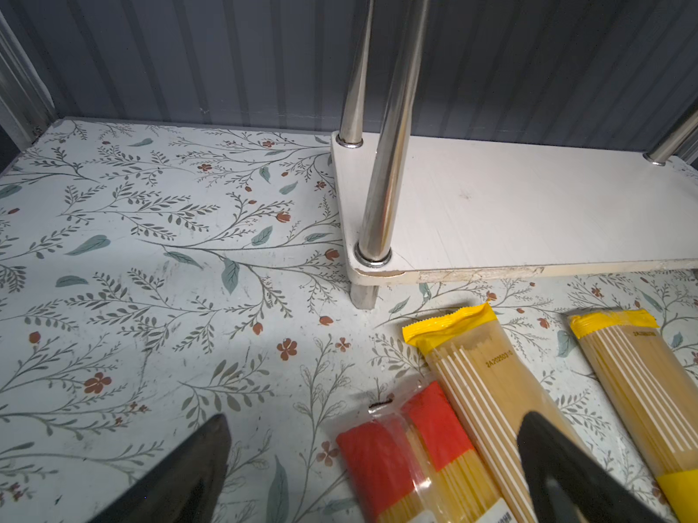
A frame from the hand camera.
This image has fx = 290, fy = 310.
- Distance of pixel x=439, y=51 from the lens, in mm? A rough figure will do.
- 439 mm
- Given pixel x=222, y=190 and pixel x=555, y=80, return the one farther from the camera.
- pixel x=555, y=80
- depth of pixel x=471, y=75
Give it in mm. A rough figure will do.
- 468 mm
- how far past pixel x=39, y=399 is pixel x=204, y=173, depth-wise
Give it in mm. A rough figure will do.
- 163 mm
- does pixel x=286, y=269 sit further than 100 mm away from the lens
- yes
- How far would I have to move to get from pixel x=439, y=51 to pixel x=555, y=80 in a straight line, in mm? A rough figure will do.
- 224 mm
